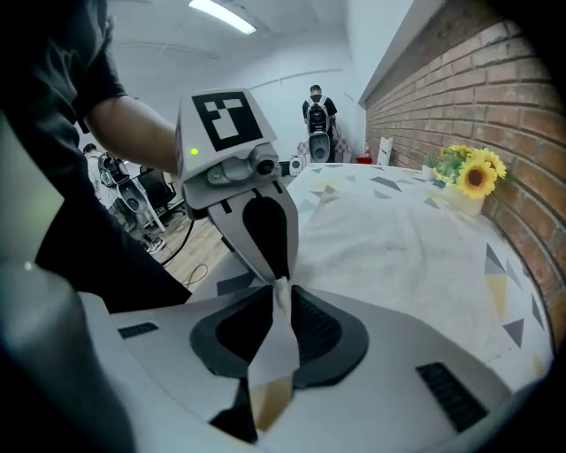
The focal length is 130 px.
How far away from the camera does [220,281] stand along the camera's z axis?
0.156m

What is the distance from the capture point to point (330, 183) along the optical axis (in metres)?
0.380

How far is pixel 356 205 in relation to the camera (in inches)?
10.34

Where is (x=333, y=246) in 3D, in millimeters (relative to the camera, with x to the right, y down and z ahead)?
(70, 33, 183)

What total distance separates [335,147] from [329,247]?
2.320 meters

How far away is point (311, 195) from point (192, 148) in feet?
0.944

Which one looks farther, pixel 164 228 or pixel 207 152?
pixel 164 228

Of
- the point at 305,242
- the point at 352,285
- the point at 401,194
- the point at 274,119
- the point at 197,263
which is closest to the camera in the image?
the point at 352,285

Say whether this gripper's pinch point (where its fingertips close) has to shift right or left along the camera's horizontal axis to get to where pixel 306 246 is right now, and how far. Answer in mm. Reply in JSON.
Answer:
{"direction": "right", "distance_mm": 38}

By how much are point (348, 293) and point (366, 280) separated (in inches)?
1.14

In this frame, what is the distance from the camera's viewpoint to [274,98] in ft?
7.161

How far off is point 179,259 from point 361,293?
1.741m

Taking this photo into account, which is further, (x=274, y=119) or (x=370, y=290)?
(x=274, y=119)

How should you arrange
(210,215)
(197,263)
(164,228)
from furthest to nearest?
(164,228) → (197,263) → (210,215)

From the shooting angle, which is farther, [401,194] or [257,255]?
[401,194]

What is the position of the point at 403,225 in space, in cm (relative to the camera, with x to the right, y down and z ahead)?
(21.0, 0.3, 19.2)

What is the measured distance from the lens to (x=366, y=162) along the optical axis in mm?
1693

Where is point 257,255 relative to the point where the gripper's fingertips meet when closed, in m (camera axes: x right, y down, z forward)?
(-0.018, -0.024, 0.012)

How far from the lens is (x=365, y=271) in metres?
0.142

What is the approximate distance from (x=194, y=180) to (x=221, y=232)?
0.051m

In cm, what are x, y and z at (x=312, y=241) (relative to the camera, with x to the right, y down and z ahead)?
(4.1, 2.8, 19.7)

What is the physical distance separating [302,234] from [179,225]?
251.3 centimetres

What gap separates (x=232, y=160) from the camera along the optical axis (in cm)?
11.0

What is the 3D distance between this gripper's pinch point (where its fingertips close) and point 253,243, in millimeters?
43

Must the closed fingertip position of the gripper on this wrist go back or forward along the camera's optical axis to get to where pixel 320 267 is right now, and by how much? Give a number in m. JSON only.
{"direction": "forward", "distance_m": 0.052}

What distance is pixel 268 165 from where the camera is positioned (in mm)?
121

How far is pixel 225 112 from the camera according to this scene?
85 millimetres
